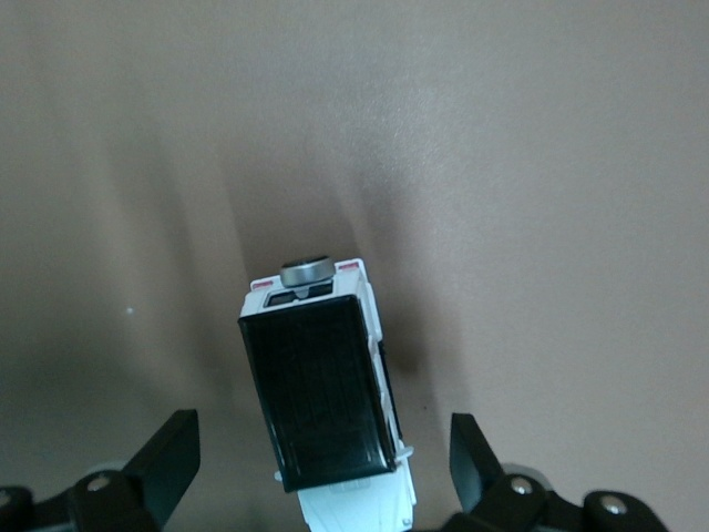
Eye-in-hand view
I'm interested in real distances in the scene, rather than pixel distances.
| measured distance the spot at pixel (222, 124) to the spot at pixel (424, 133) | 83 millimetres. |
| the spot at pixel (38, 343) distance from lens | 189 millimetres. |
| distance between the spot at pixel (143, 317) and the spot at pixel (152, 180) | 60 millimetres. |
| range to the spot at pixel (424, 133) | 176 millimetres. |
| depth of the spot at pixel (143, 317) | 188 millimetres. |
| the spot at pixel (152, 180) depth (from camera) | 179 millimetres. |
